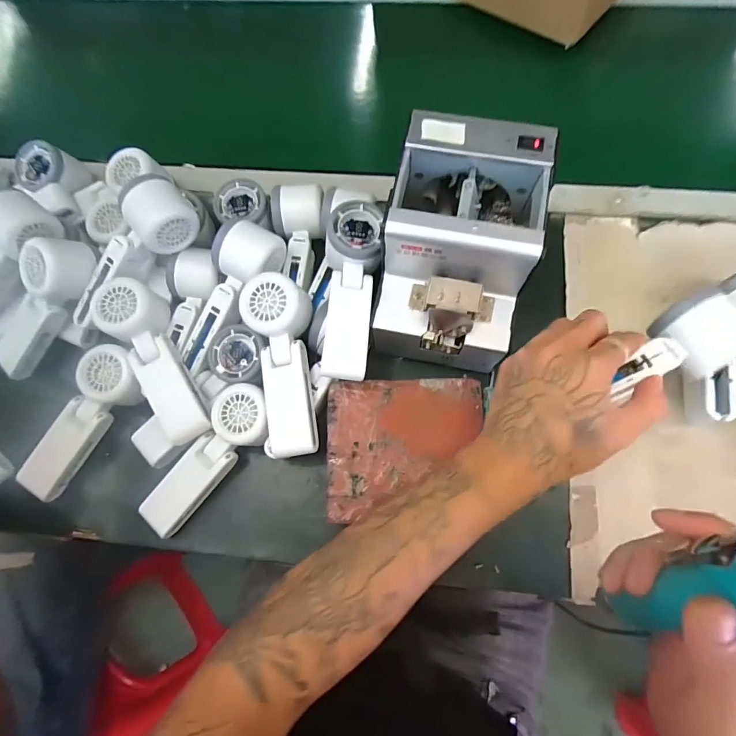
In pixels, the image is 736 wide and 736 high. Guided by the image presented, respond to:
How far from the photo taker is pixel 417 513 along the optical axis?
294mm

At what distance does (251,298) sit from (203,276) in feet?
0.36

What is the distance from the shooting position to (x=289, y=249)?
1.449 feet

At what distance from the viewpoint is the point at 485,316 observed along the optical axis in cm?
37.7

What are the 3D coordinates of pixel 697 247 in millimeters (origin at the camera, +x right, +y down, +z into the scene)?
(361, -132, 459)

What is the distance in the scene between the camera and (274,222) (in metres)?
0.45

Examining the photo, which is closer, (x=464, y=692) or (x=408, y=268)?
(x=408, y=268)

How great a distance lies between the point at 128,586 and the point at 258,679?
0.84m

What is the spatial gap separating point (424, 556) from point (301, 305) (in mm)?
236

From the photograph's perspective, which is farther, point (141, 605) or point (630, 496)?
point (141, 605)

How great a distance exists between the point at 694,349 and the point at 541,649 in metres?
0.41

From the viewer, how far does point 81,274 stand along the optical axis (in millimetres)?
421

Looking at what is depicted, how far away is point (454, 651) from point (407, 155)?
51.9 centimetres

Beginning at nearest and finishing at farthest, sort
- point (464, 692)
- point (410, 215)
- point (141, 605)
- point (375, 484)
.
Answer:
1. point (410, 215)
2. point (375, 484)
3. point (464, 692)
4. point (141, 605)

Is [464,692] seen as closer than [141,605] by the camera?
Yes

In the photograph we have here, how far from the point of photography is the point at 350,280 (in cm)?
39.4

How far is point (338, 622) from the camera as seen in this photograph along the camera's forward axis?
270 millimetres

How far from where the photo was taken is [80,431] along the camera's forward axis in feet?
1.35

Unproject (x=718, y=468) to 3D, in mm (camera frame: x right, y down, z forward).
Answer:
(337, 97, 402)

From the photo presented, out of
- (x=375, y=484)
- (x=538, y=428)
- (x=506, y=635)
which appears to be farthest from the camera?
(x=506, y=635)

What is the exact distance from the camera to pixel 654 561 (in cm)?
24.4

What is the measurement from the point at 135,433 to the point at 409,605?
0.996 feet

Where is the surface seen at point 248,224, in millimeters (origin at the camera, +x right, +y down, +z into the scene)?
(-117, -140, 409)
